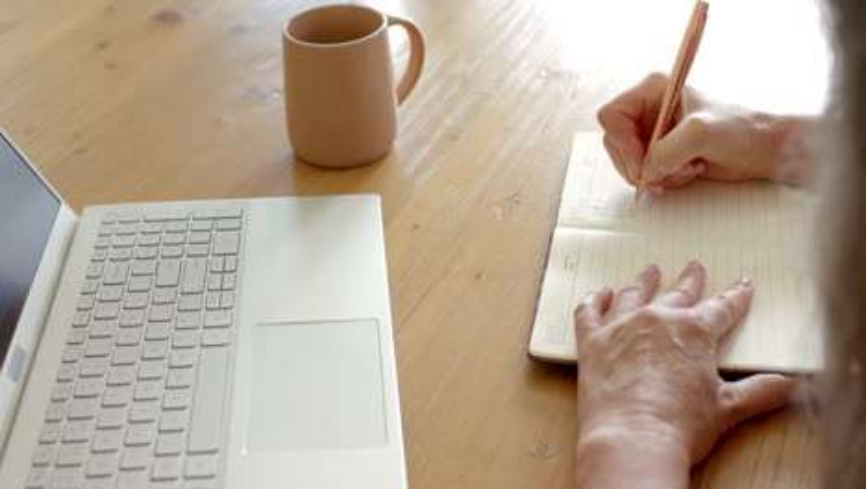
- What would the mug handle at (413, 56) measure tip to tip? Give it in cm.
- Roughly 6.5 cm
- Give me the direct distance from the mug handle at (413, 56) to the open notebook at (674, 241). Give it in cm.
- Roughly 25.7 cm
